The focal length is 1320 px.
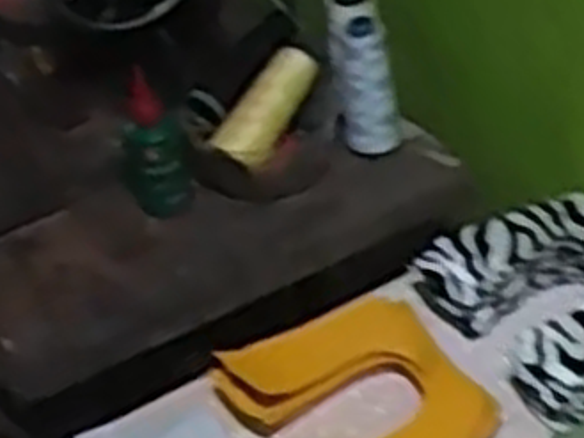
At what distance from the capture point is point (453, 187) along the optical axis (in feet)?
3.50

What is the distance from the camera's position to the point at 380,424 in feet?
2.74

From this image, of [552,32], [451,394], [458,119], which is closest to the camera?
[451,394]

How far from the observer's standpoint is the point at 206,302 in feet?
3.33

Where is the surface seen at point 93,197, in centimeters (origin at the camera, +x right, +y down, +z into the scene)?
(-15.6, -1.7, 107.5)

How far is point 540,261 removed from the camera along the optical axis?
2.938 ft

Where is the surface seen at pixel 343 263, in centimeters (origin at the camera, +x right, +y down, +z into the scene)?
(4.0, 3.5, 103.6)

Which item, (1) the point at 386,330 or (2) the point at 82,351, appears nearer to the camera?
(1) the point at 386,330

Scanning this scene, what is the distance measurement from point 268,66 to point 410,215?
0.16 m

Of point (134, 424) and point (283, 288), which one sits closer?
point (134, 424)

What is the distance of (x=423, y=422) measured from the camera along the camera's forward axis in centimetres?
80.2

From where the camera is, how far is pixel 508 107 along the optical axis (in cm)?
102.6

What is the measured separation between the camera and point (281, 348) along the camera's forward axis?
863 millimetres

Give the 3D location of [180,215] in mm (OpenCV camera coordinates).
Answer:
(-88, -3, 1066)

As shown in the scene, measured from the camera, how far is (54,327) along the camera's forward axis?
3.232 feet

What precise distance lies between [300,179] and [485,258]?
23.3 cm

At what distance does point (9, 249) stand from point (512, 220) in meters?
0.41

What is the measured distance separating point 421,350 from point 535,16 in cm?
29.5

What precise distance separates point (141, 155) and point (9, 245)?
135mm

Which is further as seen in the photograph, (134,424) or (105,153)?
(105,153)

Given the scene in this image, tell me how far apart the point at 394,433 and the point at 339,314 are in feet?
0.37

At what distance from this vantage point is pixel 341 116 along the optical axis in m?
1.07

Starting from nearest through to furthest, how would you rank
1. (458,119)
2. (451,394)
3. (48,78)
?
(451,394) < (458,119) < (48,78)
